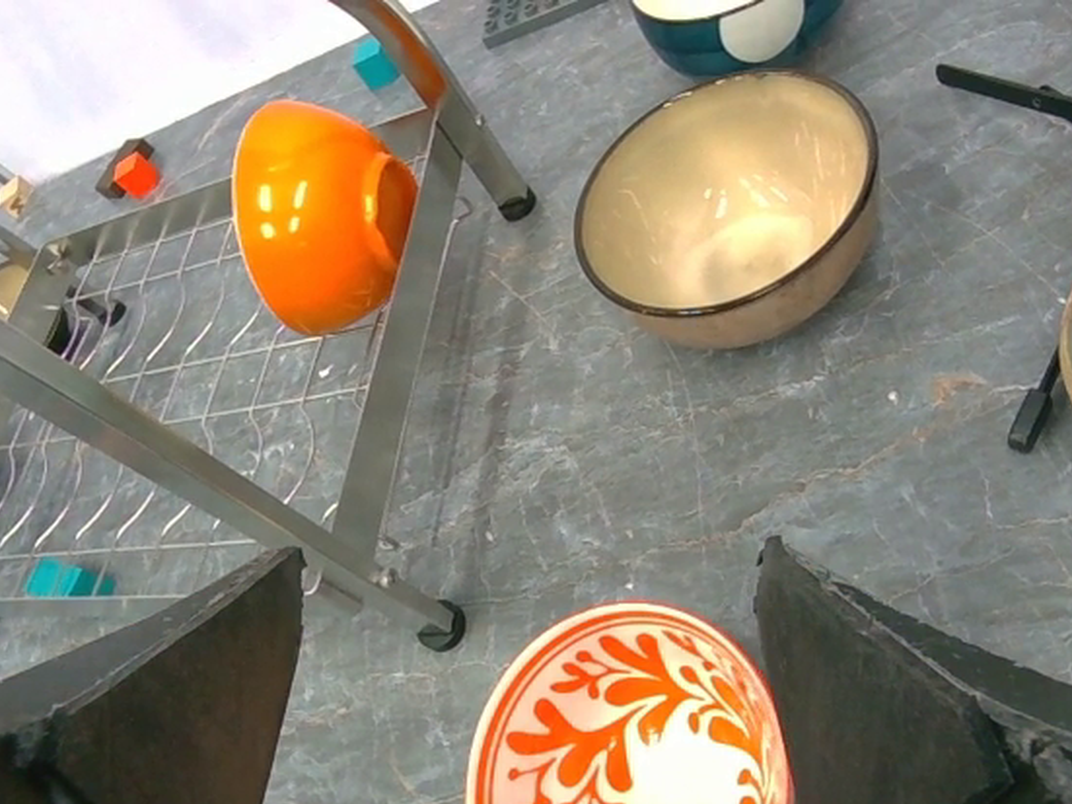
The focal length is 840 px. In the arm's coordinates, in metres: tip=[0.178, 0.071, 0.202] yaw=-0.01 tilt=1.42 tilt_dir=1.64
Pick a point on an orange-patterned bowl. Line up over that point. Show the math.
Orange-patterned bowl: at (325, 189)
Spot straight below the gripper: (785, 757)
Gap right in the picture ≈ -0.147 m
Gap up in the picture ≈ 0.244 m
Picture right, in the arm's axes = (cos(yaw), sin(yaw)) = (cos(-0.01), sin(-0.01)) = (1.000, -0.010)
Picture up, in the arm's axes = (-sin(yaw), cos(yaw)) = (0.010, 1.000)
Move = gap right · picture right + gap up · picture up = -0.147 · (1.000, -0.010) + 0.244 · (0.010, 1.000) = (-0.145, 0.245) m
Goal = tip + move = (0.178, 0.071) + (-0.145, 0.245) = (0.033, 0.316) m
Distance to move = √((-0.145)² + 0.245²) = 0.285 m
Lined up before moving (within 0.02 m)? 0.285 ≥ 0.02, so no
